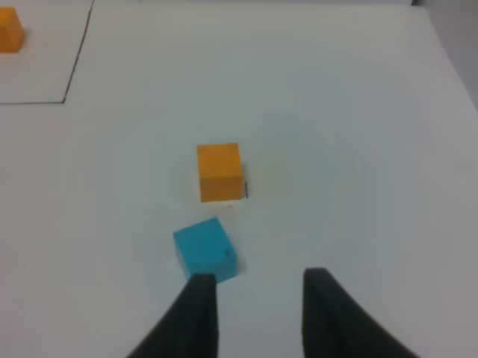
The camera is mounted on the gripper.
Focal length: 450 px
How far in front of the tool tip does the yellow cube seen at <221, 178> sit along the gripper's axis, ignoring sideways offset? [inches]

The forward offset of the yellow cube seen at <221, 178> from the gripper's fingertips along the tool axis is 11.3 inches.

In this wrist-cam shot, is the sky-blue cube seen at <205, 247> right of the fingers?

no

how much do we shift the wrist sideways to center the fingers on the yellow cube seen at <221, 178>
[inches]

The left-right offset of the yellow cube seen at <221, 178> with respect to the end effector is 0.5 inches left.

